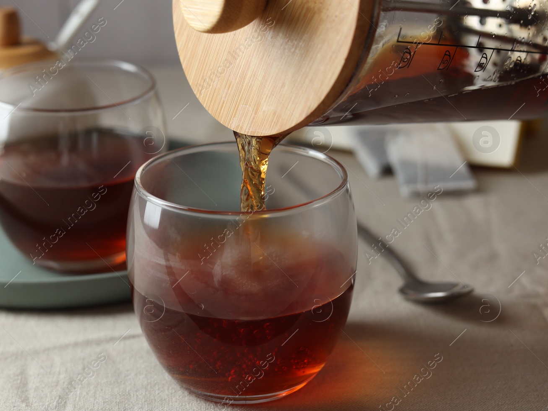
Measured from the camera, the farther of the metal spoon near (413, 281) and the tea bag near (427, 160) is the tea bag.
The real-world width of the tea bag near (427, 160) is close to two inches.
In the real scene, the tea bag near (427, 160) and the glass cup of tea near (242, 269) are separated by nine inches, point to point.
